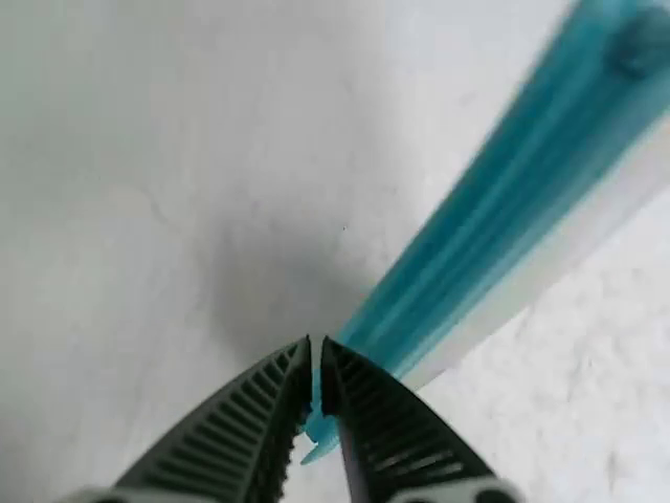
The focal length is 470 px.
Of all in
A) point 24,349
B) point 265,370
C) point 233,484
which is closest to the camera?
point 233,484

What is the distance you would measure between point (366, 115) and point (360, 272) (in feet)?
0.313

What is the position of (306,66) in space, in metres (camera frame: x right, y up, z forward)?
(-0.017, 0.113, 0.286)

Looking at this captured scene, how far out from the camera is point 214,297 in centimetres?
27.4

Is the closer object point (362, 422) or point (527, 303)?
point (362, 422)

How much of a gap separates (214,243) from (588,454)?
0.254m

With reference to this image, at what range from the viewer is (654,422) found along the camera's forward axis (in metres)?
0.285

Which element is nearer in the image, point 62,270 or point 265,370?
point 265,370

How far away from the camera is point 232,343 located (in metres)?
0.272

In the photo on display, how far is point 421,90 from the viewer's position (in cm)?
29.0

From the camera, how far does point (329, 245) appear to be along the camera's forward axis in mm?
280

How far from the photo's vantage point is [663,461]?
0.931 feet

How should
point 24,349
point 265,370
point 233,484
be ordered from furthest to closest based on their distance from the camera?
point 24,349 > point 265,370 > point 233,484

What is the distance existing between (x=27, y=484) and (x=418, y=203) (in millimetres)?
271

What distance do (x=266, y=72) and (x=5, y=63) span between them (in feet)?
0.495

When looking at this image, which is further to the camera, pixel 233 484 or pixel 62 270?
pixel 62 270

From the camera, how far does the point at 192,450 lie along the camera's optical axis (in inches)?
3.47

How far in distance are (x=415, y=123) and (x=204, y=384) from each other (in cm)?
19.8

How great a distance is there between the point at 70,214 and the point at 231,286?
3.94 inches

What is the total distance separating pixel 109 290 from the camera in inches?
10.62

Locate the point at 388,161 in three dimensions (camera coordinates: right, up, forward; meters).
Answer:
(0.033, 0.056, 0.286)

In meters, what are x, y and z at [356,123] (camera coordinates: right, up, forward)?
(0.013, 0.079, 0.286)

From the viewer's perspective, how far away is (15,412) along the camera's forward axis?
0.858 ft
